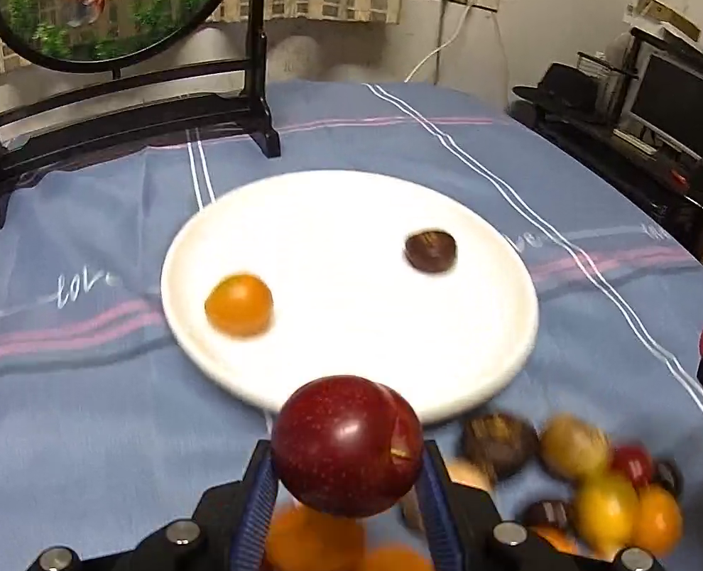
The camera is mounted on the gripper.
Query: camera to the small orange fruit near (238, 305) distance pls
A) 70.3 centimetres B) 116.9 centimetres C) 25.4 centimetres D) 42.2 centimetres
Result: C
Query: Depth of the white plate near (494, 358) from the viewer?
A) 26.1 centimetres B) 12.8 centimetres
Result: A
Query: quick check: the dark brown fruit near (430, 251) or the dark red plum near (349, 447) closer to cam?
A) the dark brown fruit B) the dark red plum
Result: B
Query: Give me the difference in range between point (96, 350) and point (40, 454), the first being farther.
A) 12.6 centimetres B) 6.3 centimetres
Result: B
